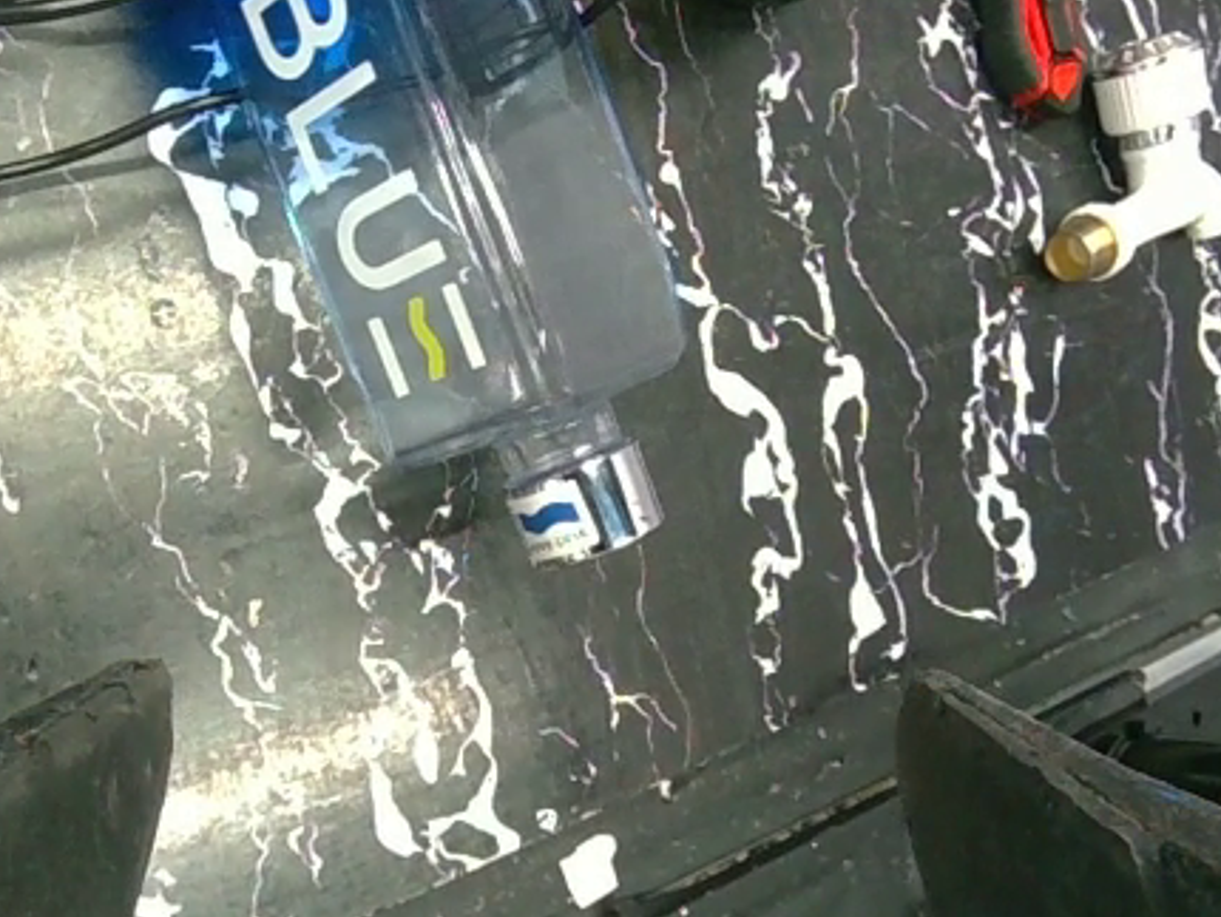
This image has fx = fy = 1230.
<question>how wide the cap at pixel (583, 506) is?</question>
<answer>Approximately 21 mm.</answer>
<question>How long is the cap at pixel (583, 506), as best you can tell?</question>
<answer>Approximately 33 mm.</answer>
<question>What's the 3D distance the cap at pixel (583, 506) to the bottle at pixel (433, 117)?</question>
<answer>Approximately 90 mm.</answer>
